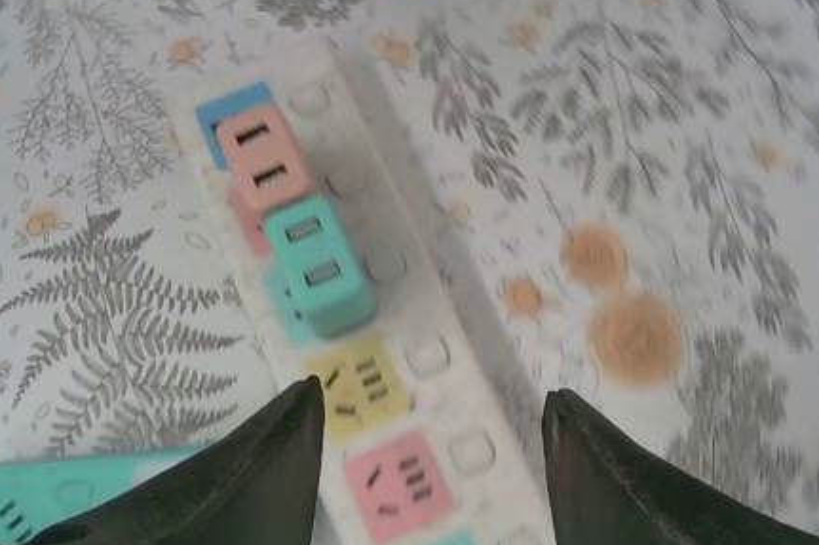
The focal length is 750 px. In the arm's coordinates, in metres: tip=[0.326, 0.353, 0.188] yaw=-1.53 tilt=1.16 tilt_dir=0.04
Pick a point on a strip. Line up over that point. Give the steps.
Strip: pixel (457, 483)
Going straight down, the gripper lands at: (432, 465)
Offset right in the picture ≈ 0.010 m
Offset up in the picture ≈ -0.006 m
Picture right, in the arm's axes = (cos(yaw), sin(yaw)) = (cos(-1.53), sin(-1.53)) = (0.041, -0.999)
Picture up, in the arm's axes = (-sin(yaw), cos(yaw)) = (0.999, 0.041)
Move = offset right × picture right + offset up × picture up = 0.010 × (0.041, -0.999) + (-0.006) × (0.999, 0.041) = (-0.006, -0.010) m
New position = tip + move = (0.326, 0.353) + (-0.006, -0.010) = (0.320, 0.343) m
Distance to move = √((-0.006)² + (-0.010)²) = 0.012 m
Lined up before the move (within 0.02 m)? 0.012 < 0.02, so yes
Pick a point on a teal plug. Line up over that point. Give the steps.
Teal plug: pixel (325, 261)
Going straight down, the gripper lands at: (432, 465)
Offset right in the picture ≈ -0.038 m
Offset up in the picture ≈ 0.066 m
Picture right, in the arm's axes = (cos(yaw), sin(yaw)) = (cos(-1.53), sin(-1.53)) = (0.041, -0.999)
Picture up, in the arm's axes = (-sin(yaw), cos(yaw)) = (0.999, 0.041)
Move = offset right × picture right + offset up × picture up = -0.038 × (0.041, -0.999) + 0.066 × (0.999, 0.041) = (0.064, 0.041) m
New position = tip + move = (0.326, 0.353) + (0.064, 0.041) = (0.390, 0.394) m
Distance to move = √(0.064² + 0.041²) = 0.076 m
Lined up before the move (within 0.02 m)? 0.076 ≥ 0.02, so no
